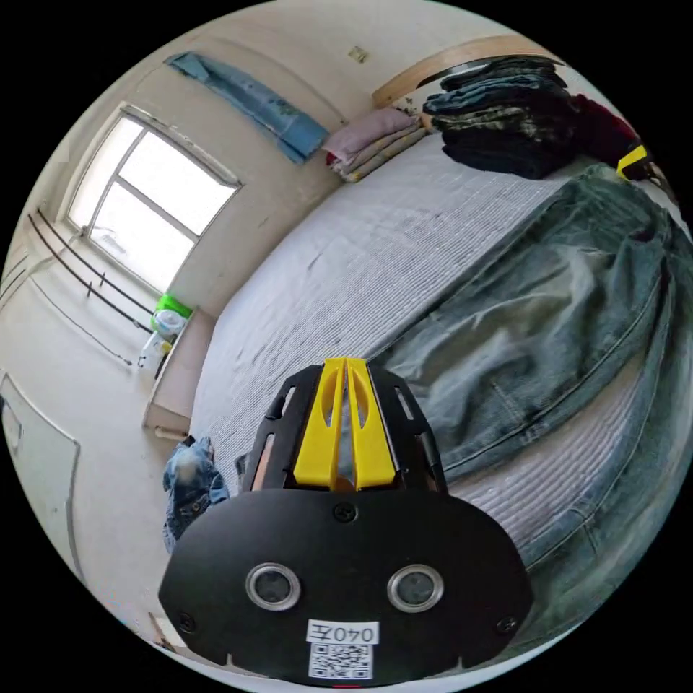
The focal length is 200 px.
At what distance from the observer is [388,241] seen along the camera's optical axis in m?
0.486

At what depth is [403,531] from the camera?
0.134ft

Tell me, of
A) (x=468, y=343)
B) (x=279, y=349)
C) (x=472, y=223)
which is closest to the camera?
(x=468, y=343)

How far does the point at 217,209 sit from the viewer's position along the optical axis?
137.8 cm

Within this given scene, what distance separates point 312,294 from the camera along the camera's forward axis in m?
0.607

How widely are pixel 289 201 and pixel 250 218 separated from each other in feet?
1.232

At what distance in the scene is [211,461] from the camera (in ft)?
1.714

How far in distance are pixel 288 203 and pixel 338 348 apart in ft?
5.794

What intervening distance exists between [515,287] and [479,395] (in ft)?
0.494

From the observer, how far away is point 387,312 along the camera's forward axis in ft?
1.185

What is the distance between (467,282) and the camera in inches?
10.62

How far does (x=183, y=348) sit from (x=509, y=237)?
2062 mm

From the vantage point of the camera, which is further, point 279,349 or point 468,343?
point 279,349

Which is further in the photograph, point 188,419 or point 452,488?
point 188,419

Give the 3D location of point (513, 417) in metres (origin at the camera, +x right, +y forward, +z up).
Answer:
(0.158, 0.153, -0.062)

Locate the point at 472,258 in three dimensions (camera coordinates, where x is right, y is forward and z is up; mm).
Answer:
(208, 287, 161)

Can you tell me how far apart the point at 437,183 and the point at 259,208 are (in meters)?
1.607

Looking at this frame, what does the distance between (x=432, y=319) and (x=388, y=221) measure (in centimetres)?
44.8

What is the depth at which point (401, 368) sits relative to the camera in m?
0.272

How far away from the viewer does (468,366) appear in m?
0.207

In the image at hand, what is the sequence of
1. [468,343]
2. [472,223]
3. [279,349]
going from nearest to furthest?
[468,343] < [472,223] < [279,349]

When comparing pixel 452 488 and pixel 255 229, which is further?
pixel 255 229

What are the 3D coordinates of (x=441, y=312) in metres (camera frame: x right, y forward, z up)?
(0.131, 0.271, 0.057)
